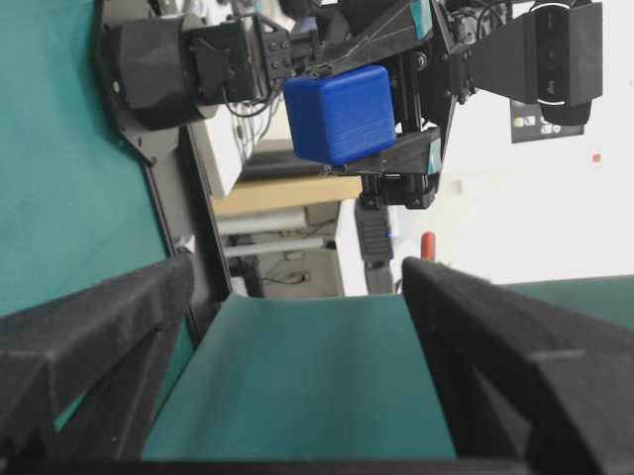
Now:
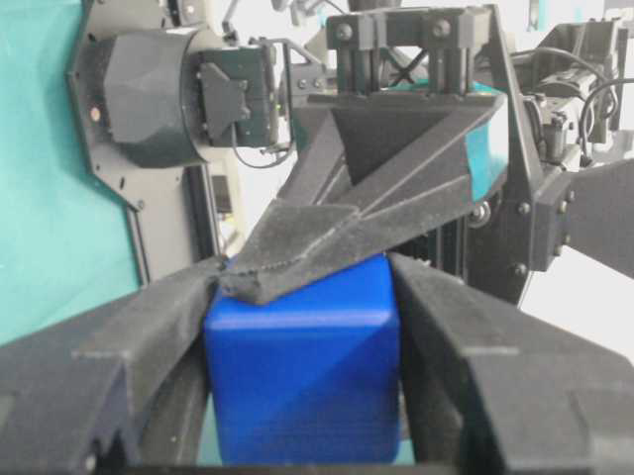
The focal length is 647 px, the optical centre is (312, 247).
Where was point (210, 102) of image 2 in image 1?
[202, 69]
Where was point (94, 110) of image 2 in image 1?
[115, 83]
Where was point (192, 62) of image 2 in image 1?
[185, 39]
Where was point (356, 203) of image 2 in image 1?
[364, 40]
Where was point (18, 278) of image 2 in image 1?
[80, 214]
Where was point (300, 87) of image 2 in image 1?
[271, 49]
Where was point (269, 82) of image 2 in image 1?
[246, 48]
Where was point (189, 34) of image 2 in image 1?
[179, 17]
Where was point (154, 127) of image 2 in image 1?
[161, 92]
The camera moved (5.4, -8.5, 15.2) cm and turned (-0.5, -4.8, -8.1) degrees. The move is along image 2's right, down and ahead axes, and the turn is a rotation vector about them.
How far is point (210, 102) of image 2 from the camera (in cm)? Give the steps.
Same point in image 1: (202, 69)
Lens distortion: small
With the camera's turn undone = (202, 69) rotated by (0.5, 4.8, 8.1) degrees = (283, 55)
Parallax in x = 283 - 210 = 73 px
Pixels from centre = 283 - 312 = -29 px
Depth = (focal length * move right - pixels from centre * move ahead) / parallax = (647 * 5.4 - (-29) * 15.2) / 73 = (3493.8 - (-440.8)) / 73 = 3934.6 / 73 = 53.9 cm
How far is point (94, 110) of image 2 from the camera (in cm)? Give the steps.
Same point in image 1: (115, 83)
Lens distortion: small
With the camera's turn undone = (115, 83) rotated by (0.5, 4.8, 8.1) degrees = (197, 58)
Parallax in x = 197 - 94 = 103 px
Pixels from centre = 197 - 312 = -115 px
Depth = (focal length * move right - pixels from centre * move ahead) / parallax = (647 * 5.4 - (-115) * 15.2) / 103 = (3493.8 - (-1748)) / 103 = 5241.8 / 103 = 50.9 cm
